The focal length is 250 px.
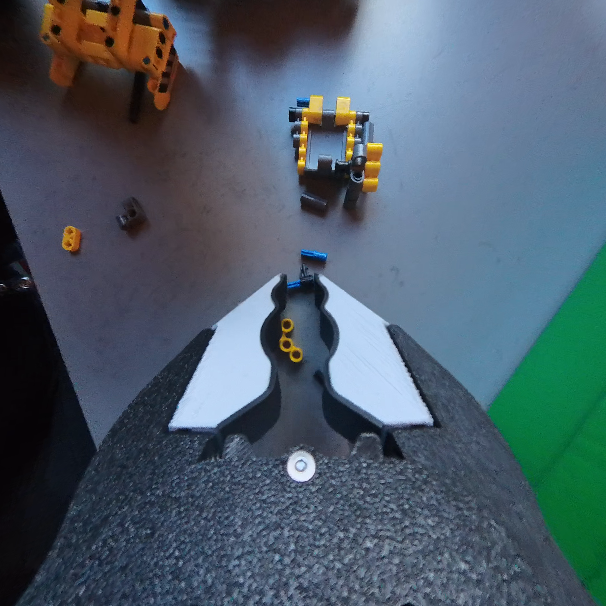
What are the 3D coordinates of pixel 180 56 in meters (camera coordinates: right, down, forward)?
(-0.081, -0.163, 0.168)

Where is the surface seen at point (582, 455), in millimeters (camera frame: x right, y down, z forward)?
(97, 53, 88)

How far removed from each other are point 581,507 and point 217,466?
11.2 cm

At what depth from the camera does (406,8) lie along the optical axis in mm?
163

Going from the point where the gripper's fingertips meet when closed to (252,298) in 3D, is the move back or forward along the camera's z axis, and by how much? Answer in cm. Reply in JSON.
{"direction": "back", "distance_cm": 4.1}

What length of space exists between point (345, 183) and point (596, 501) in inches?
6.65

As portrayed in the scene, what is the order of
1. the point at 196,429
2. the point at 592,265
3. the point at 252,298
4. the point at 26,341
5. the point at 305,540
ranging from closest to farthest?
the point at 305,540, the point at 196,429, the point at 252,298, the point at 592,265, the point at 26,341

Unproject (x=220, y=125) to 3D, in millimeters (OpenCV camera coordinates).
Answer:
(-54, -115, 164)

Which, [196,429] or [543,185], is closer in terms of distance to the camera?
[196,429]

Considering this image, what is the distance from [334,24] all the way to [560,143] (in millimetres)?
159

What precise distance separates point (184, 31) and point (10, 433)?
35.3cm

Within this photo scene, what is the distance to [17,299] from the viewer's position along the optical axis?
24.8 centimetres

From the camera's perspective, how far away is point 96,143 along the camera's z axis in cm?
16.7

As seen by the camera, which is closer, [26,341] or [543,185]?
[543,185]

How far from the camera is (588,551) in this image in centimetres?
7.1

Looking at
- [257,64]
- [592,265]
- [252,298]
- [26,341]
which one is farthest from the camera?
[26,341]

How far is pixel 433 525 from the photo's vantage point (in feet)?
0.144

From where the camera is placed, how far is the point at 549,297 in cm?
14.7

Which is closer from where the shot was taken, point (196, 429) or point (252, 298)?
point (196, 429)

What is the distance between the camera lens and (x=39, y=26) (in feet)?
0.569

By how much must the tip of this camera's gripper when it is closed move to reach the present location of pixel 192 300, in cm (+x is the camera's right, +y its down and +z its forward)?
(-6.8, 1.3, 0.5)

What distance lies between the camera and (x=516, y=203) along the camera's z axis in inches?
5.98

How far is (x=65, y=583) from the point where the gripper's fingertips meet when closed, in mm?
132

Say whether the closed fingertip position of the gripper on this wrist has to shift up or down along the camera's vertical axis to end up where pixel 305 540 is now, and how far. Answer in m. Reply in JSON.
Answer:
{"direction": "down", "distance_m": 0.053}

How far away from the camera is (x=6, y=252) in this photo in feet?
0.782

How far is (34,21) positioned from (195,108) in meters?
0.131

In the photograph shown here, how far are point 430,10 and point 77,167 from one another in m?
0.248
